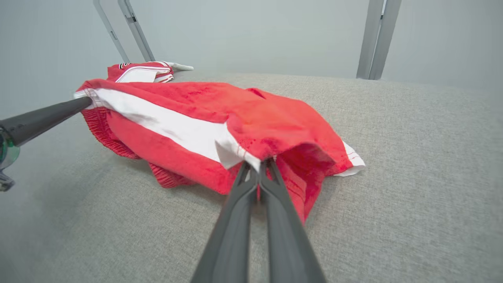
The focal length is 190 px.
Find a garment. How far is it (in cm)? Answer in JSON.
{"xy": [220, 114], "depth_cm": 18.4}
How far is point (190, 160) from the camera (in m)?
0.174
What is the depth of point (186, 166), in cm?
17.4
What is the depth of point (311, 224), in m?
0.163
